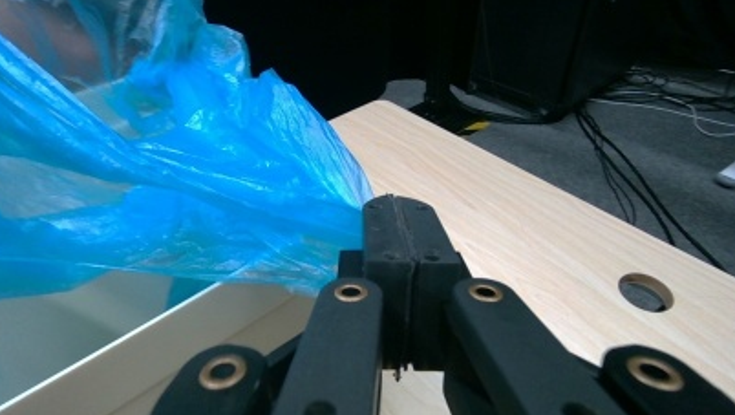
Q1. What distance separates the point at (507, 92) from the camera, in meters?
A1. 1.777 meters.

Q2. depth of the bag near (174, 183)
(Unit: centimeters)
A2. 13.1 centimeters.

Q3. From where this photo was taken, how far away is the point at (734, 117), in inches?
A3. 66.8 inches.

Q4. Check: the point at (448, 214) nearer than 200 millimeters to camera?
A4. No.

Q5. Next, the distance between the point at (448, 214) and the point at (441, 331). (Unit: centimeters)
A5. 46.9 centimeters.

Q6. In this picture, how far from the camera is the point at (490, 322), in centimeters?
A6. 6.2 centimeters.

